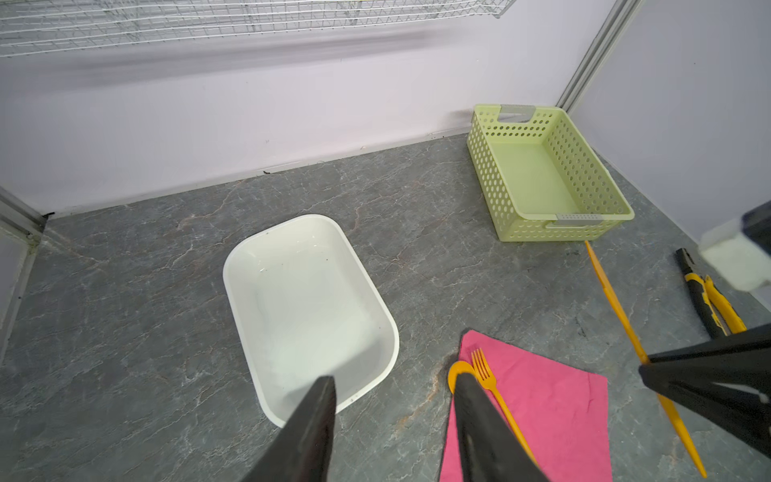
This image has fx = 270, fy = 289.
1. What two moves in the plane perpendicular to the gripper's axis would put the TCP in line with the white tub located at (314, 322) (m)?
0.105 left, 0.188 down
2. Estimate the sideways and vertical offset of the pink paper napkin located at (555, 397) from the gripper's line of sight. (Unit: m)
0.223 right, 0.254 down
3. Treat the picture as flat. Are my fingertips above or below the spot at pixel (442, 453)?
above
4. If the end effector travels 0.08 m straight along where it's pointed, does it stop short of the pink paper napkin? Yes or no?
yes
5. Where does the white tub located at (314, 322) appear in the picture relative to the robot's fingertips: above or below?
above
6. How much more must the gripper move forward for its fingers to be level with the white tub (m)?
0.236
